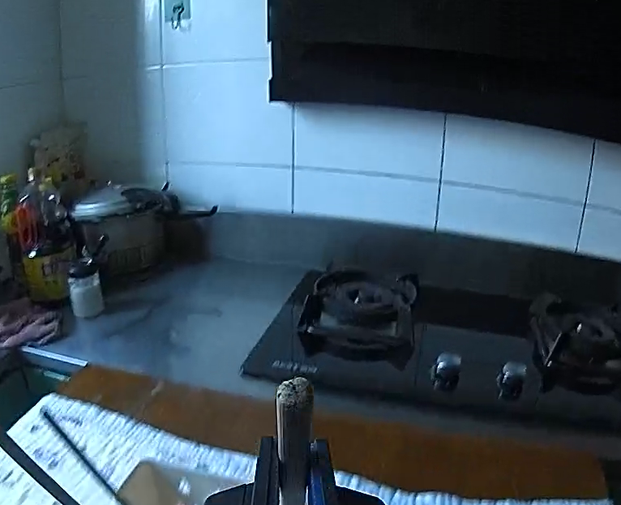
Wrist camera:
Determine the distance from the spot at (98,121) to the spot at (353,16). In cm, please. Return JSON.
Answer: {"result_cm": 72.8}
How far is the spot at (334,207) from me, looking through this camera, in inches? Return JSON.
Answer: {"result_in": 45.3}
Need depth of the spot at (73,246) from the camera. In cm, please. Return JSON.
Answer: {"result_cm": 98.0}
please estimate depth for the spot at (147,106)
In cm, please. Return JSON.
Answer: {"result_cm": 117.8}
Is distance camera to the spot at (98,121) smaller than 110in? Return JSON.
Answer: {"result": true}
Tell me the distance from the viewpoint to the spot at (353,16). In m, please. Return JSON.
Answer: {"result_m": 0.902}
